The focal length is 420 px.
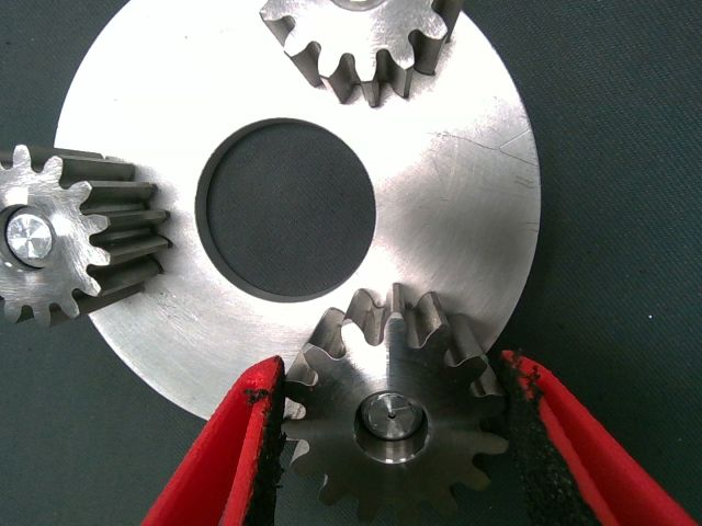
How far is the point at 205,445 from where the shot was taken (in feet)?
0.218

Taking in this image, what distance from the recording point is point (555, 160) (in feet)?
0.381

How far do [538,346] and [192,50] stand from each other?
0.127 m

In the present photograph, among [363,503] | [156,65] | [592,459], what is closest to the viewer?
[592,459]

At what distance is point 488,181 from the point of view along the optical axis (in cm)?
11.1

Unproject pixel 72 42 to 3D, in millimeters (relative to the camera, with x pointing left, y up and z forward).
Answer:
(82, 62, 121)

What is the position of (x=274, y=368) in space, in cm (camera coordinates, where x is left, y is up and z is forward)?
(1.7, -2.3, 8.6)

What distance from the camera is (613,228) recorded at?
0.387 feet

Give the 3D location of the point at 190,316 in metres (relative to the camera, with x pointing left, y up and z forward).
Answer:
(0.049, -0.017, 0.123)

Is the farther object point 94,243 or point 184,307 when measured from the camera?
point 184,307

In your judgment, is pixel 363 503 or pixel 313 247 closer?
pixel 363 503

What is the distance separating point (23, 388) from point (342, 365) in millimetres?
121

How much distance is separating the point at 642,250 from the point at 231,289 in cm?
11.8

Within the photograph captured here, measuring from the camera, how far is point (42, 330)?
134 millimetres

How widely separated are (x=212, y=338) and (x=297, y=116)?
0.068 meters

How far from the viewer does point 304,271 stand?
124 millimetres

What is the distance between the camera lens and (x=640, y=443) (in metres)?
0.125

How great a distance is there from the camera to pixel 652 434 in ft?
0.408

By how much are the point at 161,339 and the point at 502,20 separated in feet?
0.433

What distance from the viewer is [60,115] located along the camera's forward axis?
116mm

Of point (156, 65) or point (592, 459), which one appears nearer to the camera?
point (592, 459)

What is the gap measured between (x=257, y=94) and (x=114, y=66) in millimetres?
40

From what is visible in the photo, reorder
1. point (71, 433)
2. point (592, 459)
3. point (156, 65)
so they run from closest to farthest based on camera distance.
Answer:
1. point (592, 459)
2. point (156, 65)
3. point (71, 433)
